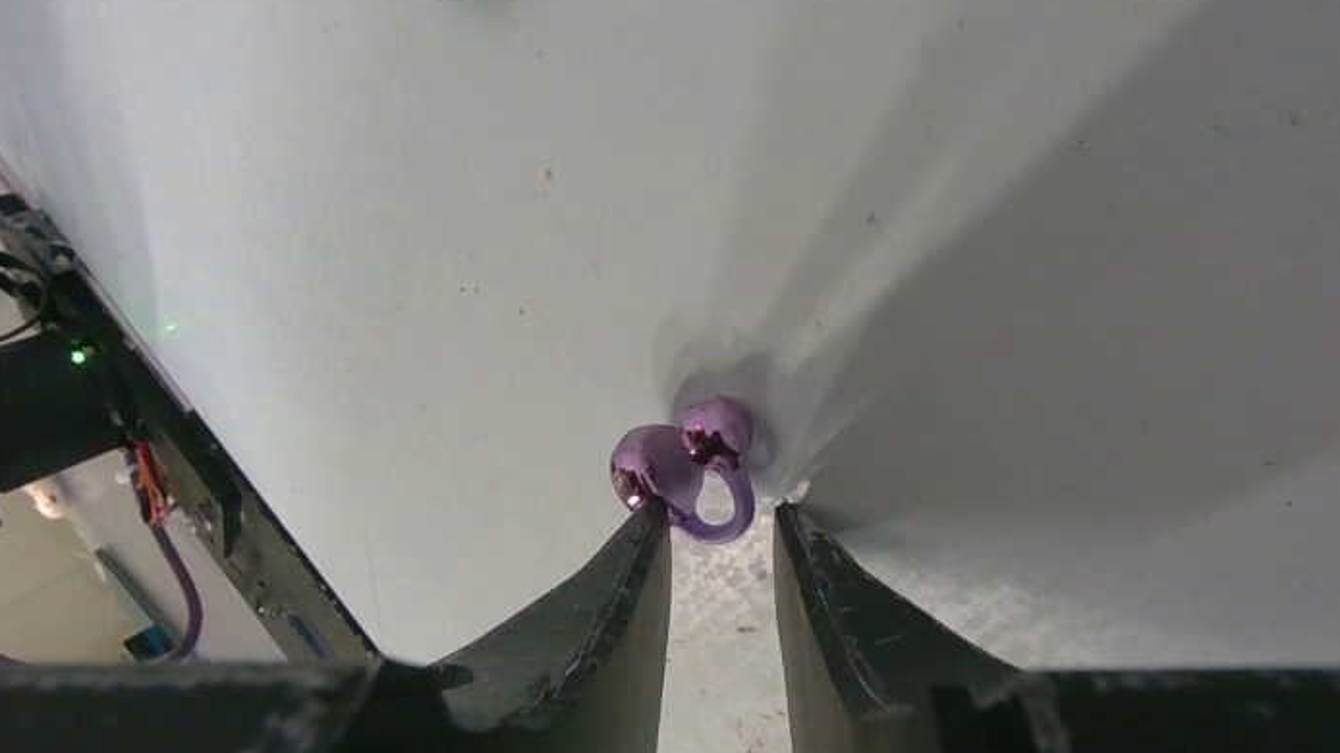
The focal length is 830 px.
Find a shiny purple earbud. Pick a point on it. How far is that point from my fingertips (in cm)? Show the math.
Where the fingertips would meet: pixel (724, 518), depth ≈ 14.9 cm
Shiny purple earbud: pixel (667, 456), depth ≈ 14.8 cm
Forward = object depth − fingertip depth = 14.8 − 14.9 = -0.1 cm
Right of the fingertips ≈ -1.0 cm
Down from the fingertips ≈ -1.1 cm
Straight-line distance = √(forward² + right² + down²) = √((-0.1)² + (-1.0)² + (-1.1)²) = 1.5 cm
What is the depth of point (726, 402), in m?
0.15
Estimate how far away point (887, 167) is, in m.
0.11
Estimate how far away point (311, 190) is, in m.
0.21
